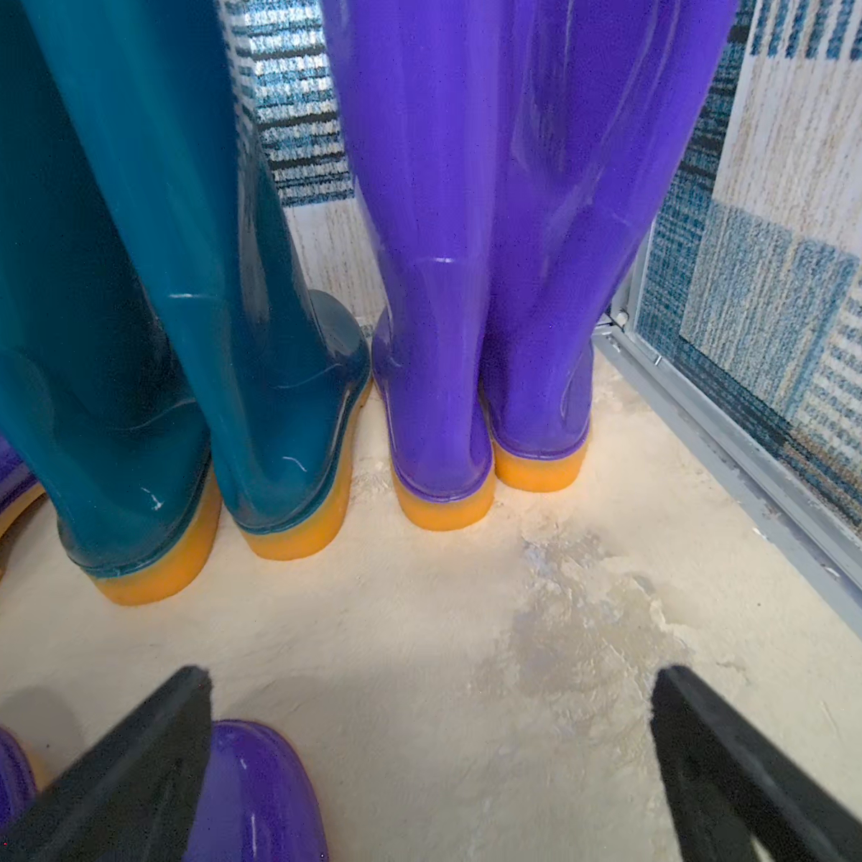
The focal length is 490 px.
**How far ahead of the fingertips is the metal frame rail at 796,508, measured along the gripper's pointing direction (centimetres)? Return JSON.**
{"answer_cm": 18.4}

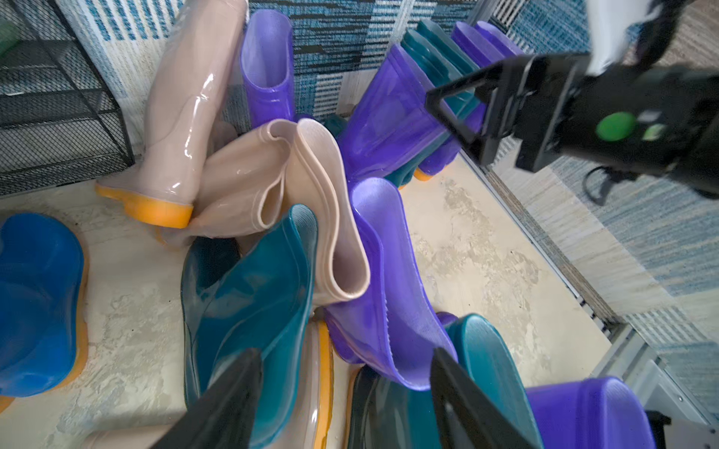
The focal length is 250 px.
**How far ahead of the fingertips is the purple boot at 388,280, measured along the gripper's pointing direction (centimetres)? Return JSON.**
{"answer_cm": 9.6}

